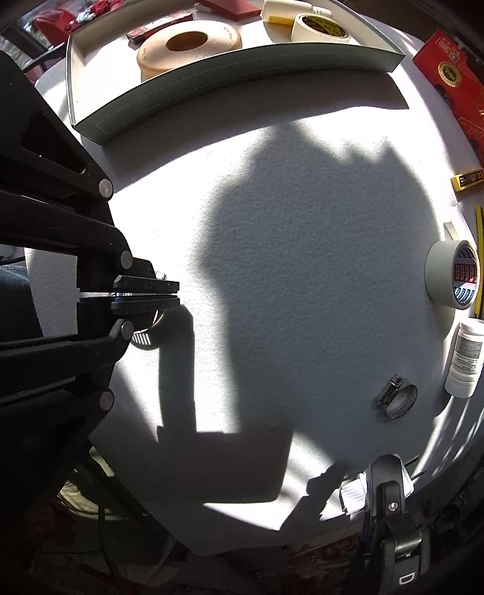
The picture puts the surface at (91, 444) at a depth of 15.3cm.
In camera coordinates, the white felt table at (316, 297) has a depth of 12.5cm.
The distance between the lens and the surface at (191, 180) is 11.8cm.
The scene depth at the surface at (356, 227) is 11.8cm.
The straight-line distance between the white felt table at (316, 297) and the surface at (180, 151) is 11.7cm.
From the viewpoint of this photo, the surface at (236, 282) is 12.5cm away.
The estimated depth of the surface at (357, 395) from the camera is 13.3cm.
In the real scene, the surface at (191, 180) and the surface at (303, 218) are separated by 6.7cm, point to point.
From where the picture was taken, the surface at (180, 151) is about 11.5cm away.
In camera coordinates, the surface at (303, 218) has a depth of 11.9cm.
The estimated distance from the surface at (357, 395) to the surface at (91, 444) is 23.7cm.
